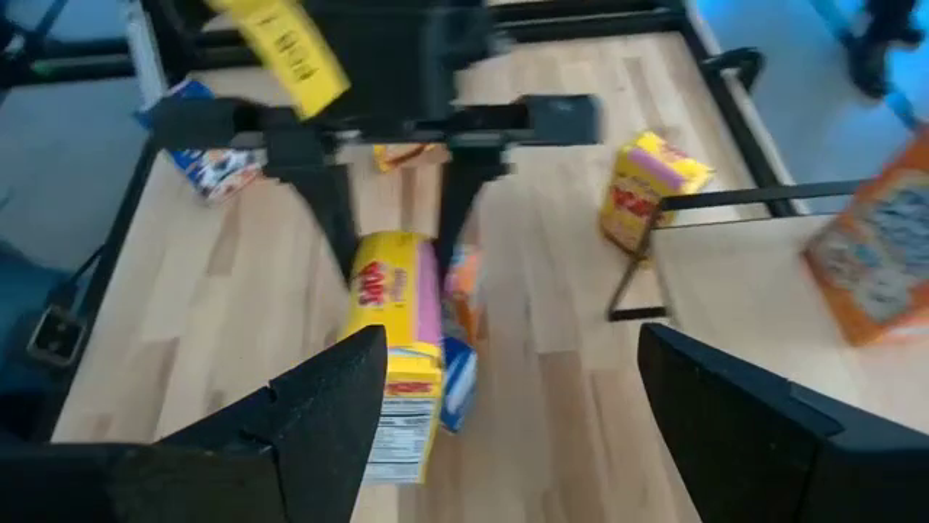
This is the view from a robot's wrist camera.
If you cut the photo in half but wanted to keep the part of the orange box located at [865, 254], which half would you throw away, left or right?
Left
Should a rope on the orange box located at [865, 254] be pulled rightwards to centre it in the frame?
No
